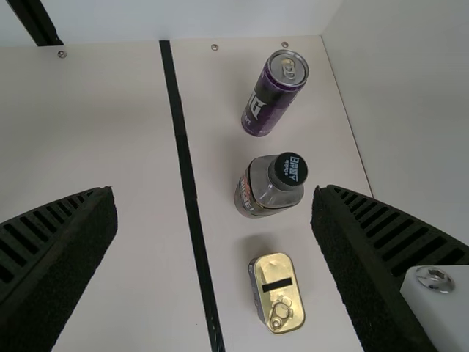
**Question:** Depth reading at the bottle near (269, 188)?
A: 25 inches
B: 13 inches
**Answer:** B

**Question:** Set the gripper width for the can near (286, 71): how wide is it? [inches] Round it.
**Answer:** 2 inches

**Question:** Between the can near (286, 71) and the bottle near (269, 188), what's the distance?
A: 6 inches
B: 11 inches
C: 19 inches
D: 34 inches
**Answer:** A

